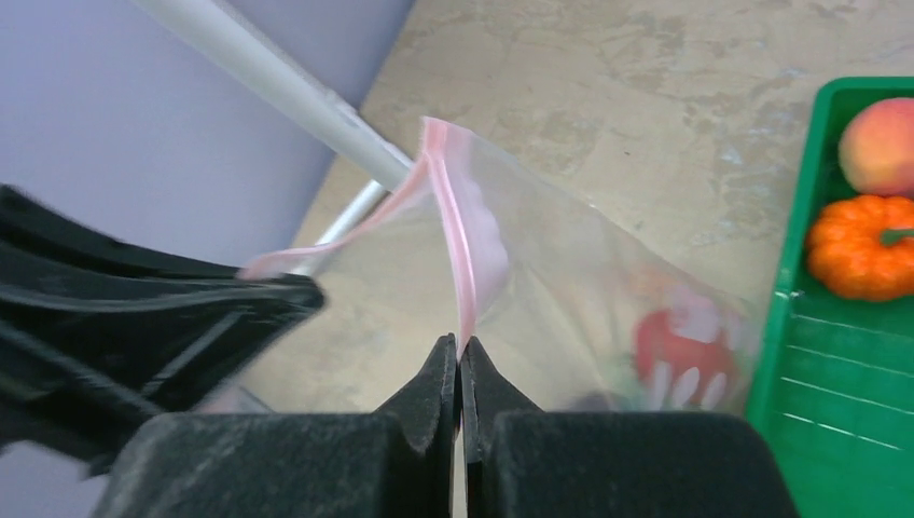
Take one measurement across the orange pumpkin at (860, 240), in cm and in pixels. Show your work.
True span: about 7.8 cm
Opposite edges: (860, 195), (860, 299)
Span in the image = 299 - 195 = 104 px
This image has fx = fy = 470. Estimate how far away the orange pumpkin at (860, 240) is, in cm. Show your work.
Depth = focal length * true span / span in the image = 470 * 7.8 / 104 = 35.2 cm
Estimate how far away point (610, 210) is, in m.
0.493
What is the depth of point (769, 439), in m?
0.368
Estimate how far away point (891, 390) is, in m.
0.344
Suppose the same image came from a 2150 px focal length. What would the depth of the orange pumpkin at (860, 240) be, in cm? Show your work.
Depth = focal length * true span / span in the image = 2150 * 7.8 / 104 = 161.2 cm
